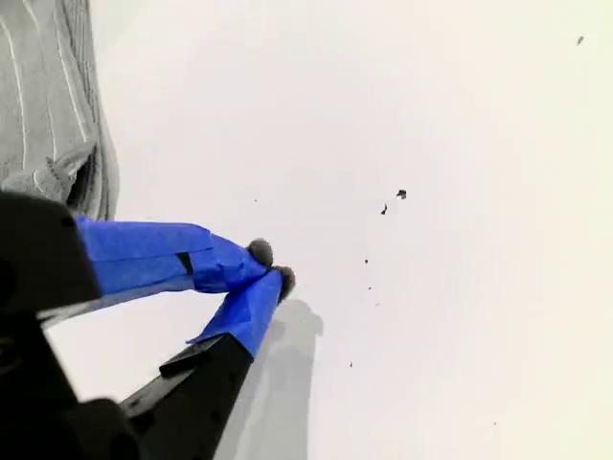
Depth of the surface at (x=228, y=221) from the viewer? Roughly is fine. Reply in plain English.
=> 19 cm, roughly.
How far is the surface at (x=517, y=19) from where the picture was taken? Roughly is fine. Reply in plain English.
=> It's about 15 cm away.
From where the camera stands, is the surface at (x=330, y=126) or the surface at (x=351, y=433) closer? Reply in plain English.
=> The surface at (x=351, y=433), it seems.
